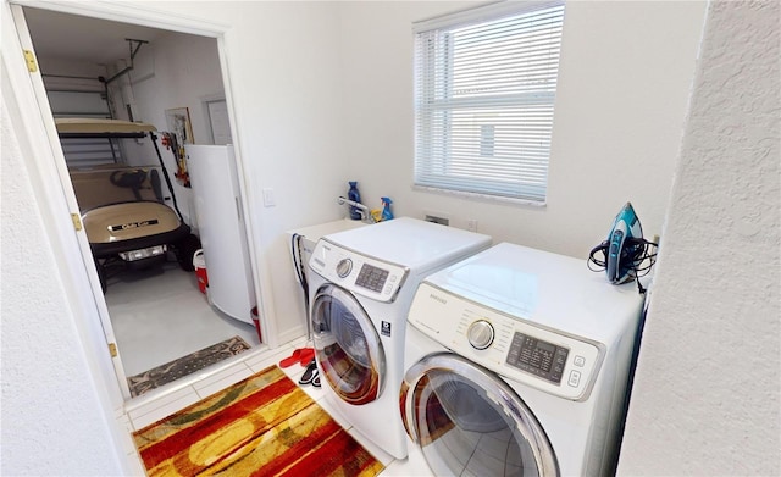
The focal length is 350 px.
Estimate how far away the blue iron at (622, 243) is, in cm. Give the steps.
Edge pixels: (630, 202), (614, 283)
Real size across the view ≈ 29.3 cm
Apparent size = √((630 - 614)² + (283 - 202)²) = 83 px
Depth = focal length · real size / apparent size = 350 · 29.3 / 83 = 123.6 cm
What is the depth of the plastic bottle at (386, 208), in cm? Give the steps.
Edge pixels: (386, 196), (387, 220)
Real size across the view ≈ 16.8 cm
Apparent size = √((387 - 386)² + (220 - 196)²) = 24 px
Depth = focal length · real size / apparent size = 350 · 16.8 / 24 = 245.0 cm
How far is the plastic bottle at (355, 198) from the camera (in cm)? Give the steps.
Edge pixels: (352, 181), (356, 220)
Real size across the view ≈ 31.1 cm
Apparent size = √((356 - 352)² + (220 - 181)²) = 39 px
Depth = focal length · real size / apparent size = 350 · 31.1 / 39 = 279.1 cm
